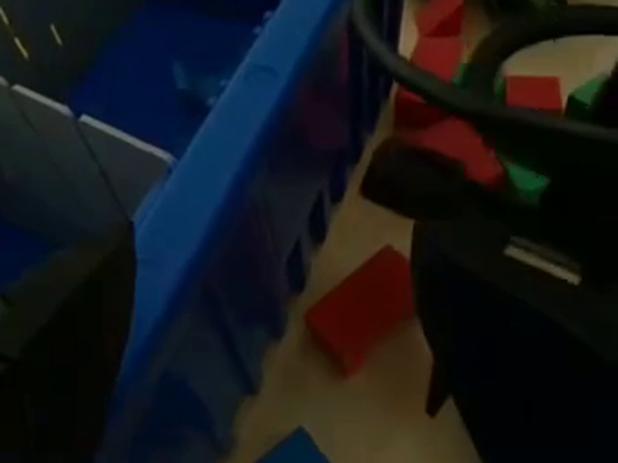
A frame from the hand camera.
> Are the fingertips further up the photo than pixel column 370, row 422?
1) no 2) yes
2) yes
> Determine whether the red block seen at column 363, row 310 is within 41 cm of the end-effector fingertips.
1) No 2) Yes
2) Yes
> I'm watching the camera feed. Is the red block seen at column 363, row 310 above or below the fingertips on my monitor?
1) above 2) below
2) below
